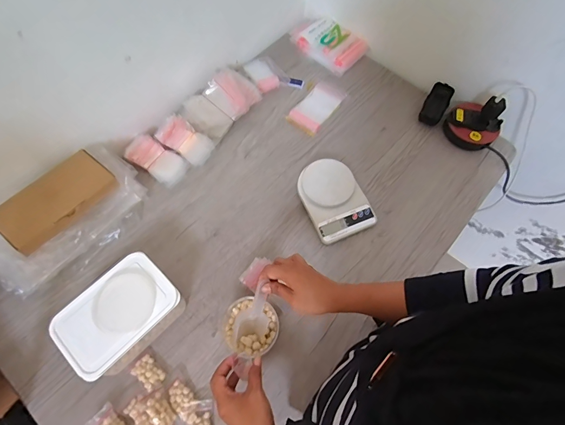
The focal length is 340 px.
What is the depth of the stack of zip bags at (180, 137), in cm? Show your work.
Edge pixels: (162, 123), (208, 158)
True span ~ 13.2 cm
Span in pixels = sqrt((208 - 162)**2 + (158 - 123)**2) = 58 px
Depth = focal length * true span / span in pixels = 340 * 13.2 / 58 = 77.4 cm
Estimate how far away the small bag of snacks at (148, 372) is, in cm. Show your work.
Edge pixels: (138, 358), (160, 386)
True span ~ 6.4 cm
Span in pixels = sqrt((160 - 138)**2 + (386 - 358)**2) = 36 px
Depth = focal length * true span / span in pixels = 340 * 6.4 / 36 = 60.4 cm
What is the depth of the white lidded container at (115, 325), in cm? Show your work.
Edge pixels: (64, 357), (163, 272)
True span ~ 23.2 cm
Span in pixels = sqrt((163 - 64)**2 + (357 - 272)**2) = 130 px
Depth = focal length * true span / span in pixels = 340 * 23.2 / 130 = 60.7 cm
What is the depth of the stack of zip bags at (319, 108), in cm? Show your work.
Edge pixels: (336, 87), (300, 128)
True span ~ 13.7 cm
Span in pixels = sqrt((336 - 300)**2 + (128 - 87)**2) = 55 px
Depth = focal length * true span / span in pixels = 340 * 13.7 / 55 = 84.7 cm
